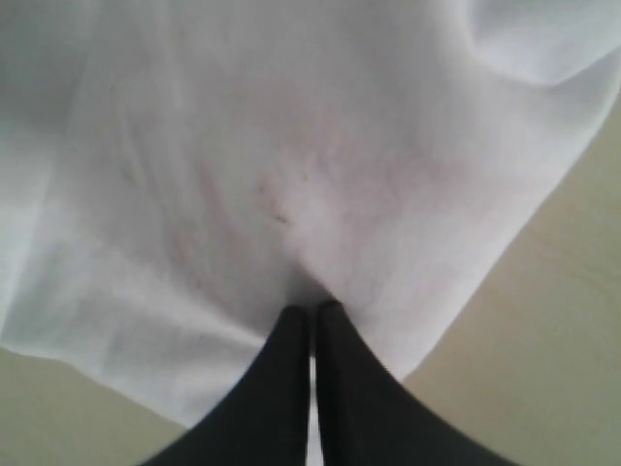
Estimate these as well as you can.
**Question:** Can you tell how far pixel (442, 268) is from the camera (centimeters)? A rough figure will do.
**Answer:** 14

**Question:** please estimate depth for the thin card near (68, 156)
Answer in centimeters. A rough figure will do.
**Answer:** no thin card in view

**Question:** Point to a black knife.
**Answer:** no black knife visible

